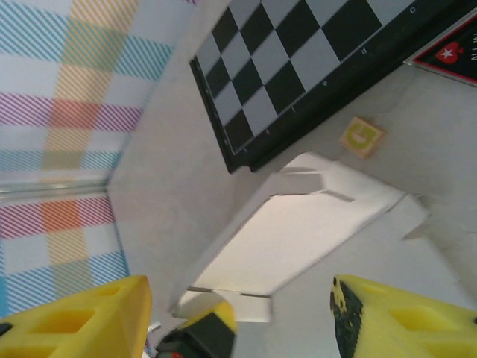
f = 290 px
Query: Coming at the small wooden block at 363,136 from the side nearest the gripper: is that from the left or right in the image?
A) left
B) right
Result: A
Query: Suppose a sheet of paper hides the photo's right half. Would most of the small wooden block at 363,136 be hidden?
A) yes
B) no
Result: A
